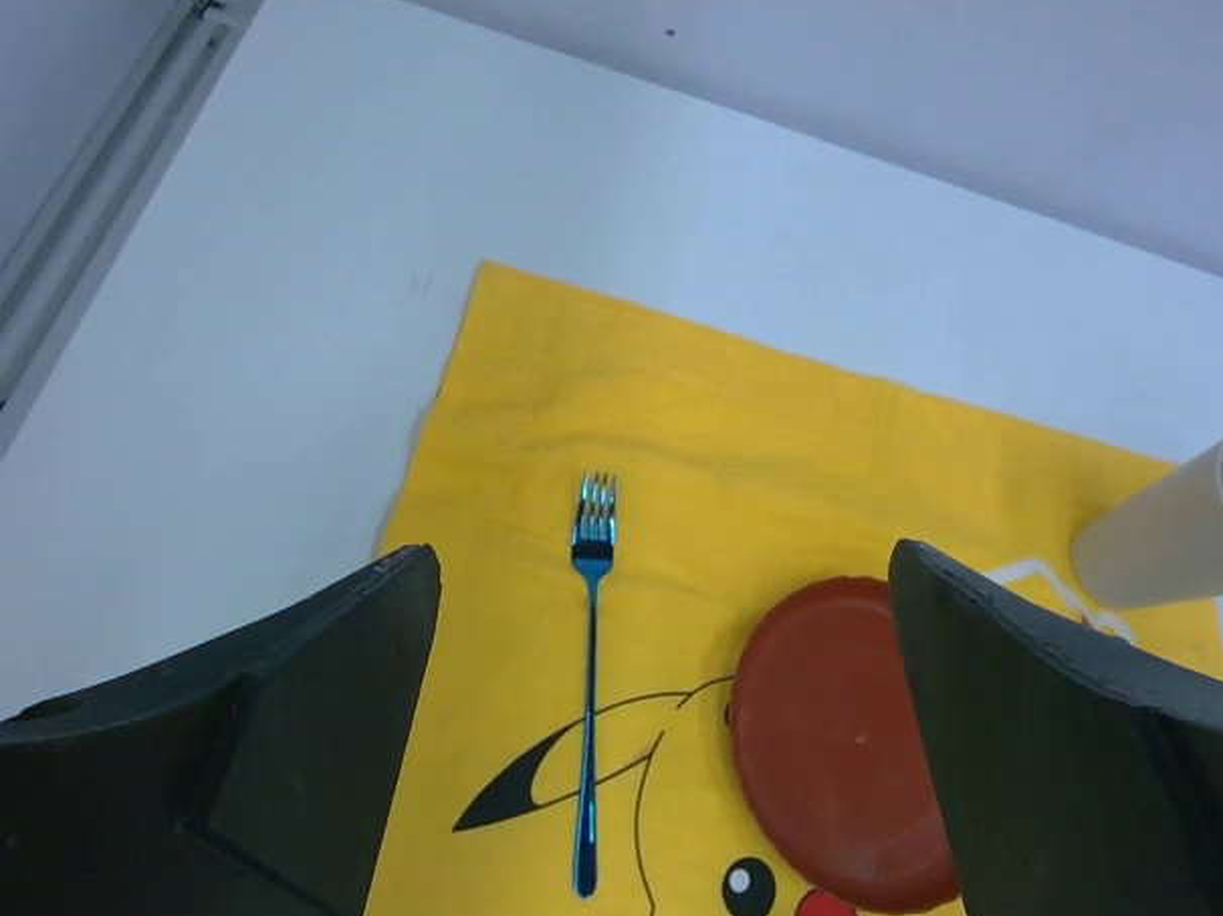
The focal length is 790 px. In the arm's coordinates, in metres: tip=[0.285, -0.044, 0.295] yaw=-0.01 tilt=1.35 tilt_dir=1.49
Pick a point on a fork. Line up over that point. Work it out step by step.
Fork: pixel (598, 497)
Spot straight below the gripper: (511, 746)
Offset right in the picture ~ 0.037 m
Offset up in the picture ~ 0.136 m
Picture right, in the arm's axes = (cos(yaw), sin(yaw)) = (cos(-0.01), sin(-0.01)) = (1.000, -0.010)
Picture up, in the arm's axes = (-sin(yaw), cos(yaw)) = (0.010, 1.000)
Move = offset right * picture right + offset up * picture up = 0.037 * (1.000, -0.010) + 0.136 * (0.010, 1.000) = (0.038, 0.136) m
Target = tip + move = (0.285, -0.044) + (0.038, 0.136) = (0.323, 0.092) m
Length of the move = sqrt(0.038**2 + 0.136**2) = 0.141 m
Lined up already (within 0.02 m)? 0.141 >= 0.02, so no
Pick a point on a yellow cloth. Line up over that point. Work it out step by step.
Yellow cloth: pixel (773, 471)
Spot straight below the gripper: (511, 746)
Offset right in the picture ~ 0.147 m
Offset up in the picture ~ 0.168 m
Picture right, in the arm's axes = (cos(yaw), sin(yaw)) = (cos(-0.01), sin(-0.01)) = (1.000, -0.010)
Picture up, in the arm's axes = (-sin(yaw), cos(yaw)) = (0.010, 1.000)
Move = offset right * picture right + offset up * picture up = 0.147 * (1.000, -0.010) + 0.168 * (0.010, 1.000) = (0.149, 0.167) m
Target = tip + move = (0.285, -0.044) + (0.149, 0.167) = (0.434, 0.123) m
Length of the move = sqrt(0.149**2 + 0.167**2) = 0.224 m
Lined up already (within 0.02 m)? 0.224 >= 0.02, so no
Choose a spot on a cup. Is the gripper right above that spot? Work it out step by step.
Cup: pixel (1207, 531)
Spot straight below the gripper: (511, 746)
Offset right in the picture ~ 0.354 m
Offset up in the picture ~ 0.110 m
Picture right, in the arm's axes = (cos(yaw), sin(yaw)) = (cos(-0.01), sin(-0.01)) = (1.000, -0.010)
Picture up, in the arm's axes = (-sin(yaw), cos(yaw)) = (0.010, 1.000)
Move = offset right * picture right + offset up * picture up = 0.354 * (1.000, -0.010) + 0.110 * (0.010, 1.000) = (0.355, 0.106) m
Target = tip + move = (0.285, -0.044) + (0.355, 0.106) = (0.640, 0.062) m
Length of the move = sqrt(0.355**2 + 0.106**2) = 0.370 m
Lined up (within 0.02 m)? 0.370 >= 0.02, so no
